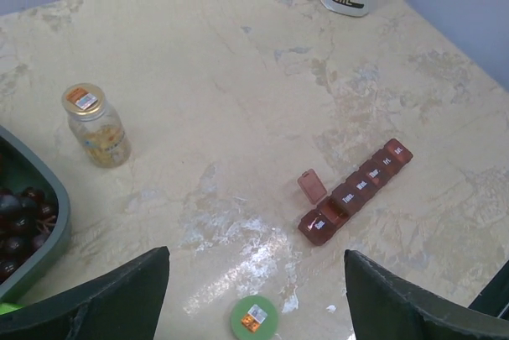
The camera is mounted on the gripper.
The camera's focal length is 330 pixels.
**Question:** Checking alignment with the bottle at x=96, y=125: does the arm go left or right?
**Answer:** The answer is left.

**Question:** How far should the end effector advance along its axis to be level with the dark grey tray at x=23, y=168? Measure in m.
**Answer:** The dark grey tray at x=23, y=168: 0.187 m.

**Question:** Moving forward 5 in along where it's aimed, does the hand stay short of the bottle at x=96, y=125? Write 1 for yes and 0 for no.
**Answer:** 1

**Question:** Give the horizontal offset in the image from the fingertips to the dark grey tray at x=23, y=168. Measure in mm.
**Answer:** 265 mm to the left, approximately.

